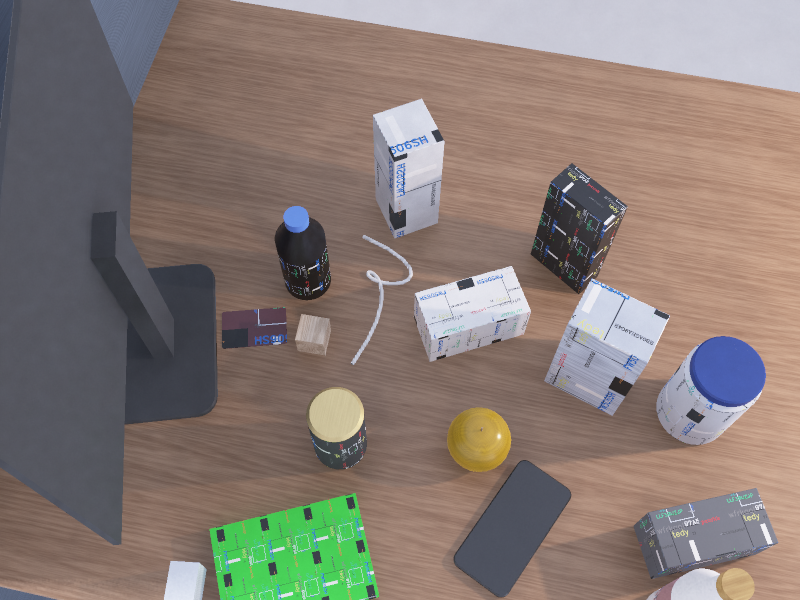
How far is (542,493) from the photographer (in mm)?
1083

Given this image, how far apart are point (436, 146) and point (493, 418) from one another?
1.110 feet

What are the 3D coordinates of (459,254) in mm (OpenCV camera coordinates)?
(83, -63, 1239)

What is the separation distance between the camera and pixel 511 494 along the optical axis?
108.2 centimetres

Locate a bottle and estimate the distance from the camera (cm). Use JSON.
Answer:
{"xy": [303, 254], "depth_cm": 110.1}

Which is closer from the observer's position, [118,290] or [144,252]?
[118,290]

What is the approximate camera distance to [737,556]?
3.380ft

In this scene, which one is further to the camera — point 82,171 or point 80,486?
point 82,171

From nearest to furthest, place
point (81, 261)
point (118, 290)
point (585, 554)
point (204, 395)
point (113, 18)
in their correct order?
point (81, 261) → point (118, 290) → point (585, 554) → point (204, 395) → point (113, 18)

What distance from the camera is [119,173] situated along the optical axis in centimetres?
107.5

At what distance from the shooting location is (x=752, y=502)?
3.326 feet

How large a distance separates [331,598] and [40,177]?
55.8 centimetres

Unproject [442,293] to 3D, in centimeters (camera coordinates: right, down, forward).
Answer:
(5.4, -0.8, 113.0)

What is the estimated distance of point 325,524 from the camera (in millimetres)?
1053

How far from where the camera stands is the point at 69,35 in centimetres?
92.2

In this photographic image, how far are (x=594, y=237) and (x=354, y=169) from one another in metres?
0.390

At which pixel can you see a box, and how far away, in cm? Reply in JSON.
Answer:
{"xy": [605, 346], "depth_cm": 99.4}

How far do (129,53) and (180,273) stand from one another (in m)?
0.351

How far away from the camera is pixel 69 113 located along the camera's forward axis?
35.27 inches
